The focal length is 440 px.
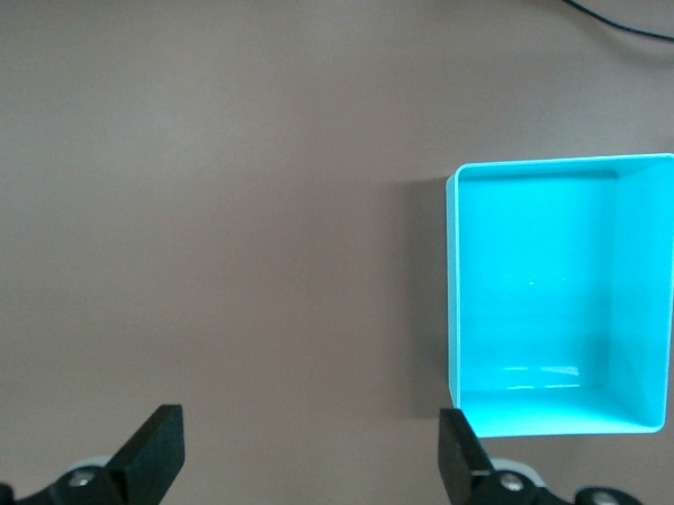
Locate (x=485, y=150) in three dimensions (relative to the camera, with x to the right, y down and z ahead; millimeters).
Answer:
(192, -132, 558)

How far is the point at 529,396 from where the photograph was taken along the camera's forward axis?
583mm

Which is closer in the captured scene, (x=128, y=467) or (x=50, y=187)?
(x=128, y=467)

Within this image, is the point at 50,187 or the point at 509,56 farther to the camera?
the point at 50,187

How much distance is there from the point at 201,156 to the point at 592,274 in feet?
1.781

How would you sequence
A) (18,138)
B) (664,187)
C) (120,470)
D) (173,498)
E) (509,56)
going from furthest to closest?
(173,498) → (18,138) → (509,56) → (664,187) → (120,470)

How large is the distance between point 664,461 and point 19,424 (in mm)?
943

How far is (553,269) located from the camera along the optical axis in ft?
1.884

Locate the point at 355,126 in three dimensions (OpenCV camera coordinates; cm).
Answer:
(2.3, -16.2, 56.3)

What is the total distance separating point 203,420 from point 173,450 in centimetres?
54.1

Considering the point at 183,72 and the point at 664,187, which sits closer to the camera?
the point at 664,187

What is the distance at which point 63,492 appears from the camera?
0.100m

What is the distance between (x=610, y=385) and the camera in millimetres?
585

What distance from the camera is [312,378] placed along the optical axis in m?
0.615

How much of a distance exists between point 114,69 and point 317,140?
0.923ft

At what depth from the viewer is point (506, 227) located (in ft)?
1.869

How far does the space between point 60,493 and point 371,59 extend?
1.812 feet

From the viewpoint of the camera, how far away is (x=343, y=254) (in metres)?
0.588

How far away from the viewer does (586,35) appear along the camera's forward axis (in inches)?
20.96

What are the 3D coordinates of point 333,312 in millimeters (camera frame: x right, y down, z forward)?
(-4, 82, 599)

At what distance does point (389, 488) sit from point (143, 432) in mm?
599

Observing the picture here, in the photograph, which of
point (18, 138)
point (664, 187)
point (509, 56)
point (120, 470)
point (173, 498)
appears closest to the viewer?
point (120, 470)

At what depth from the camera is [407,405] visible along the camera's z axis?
61.3 cm
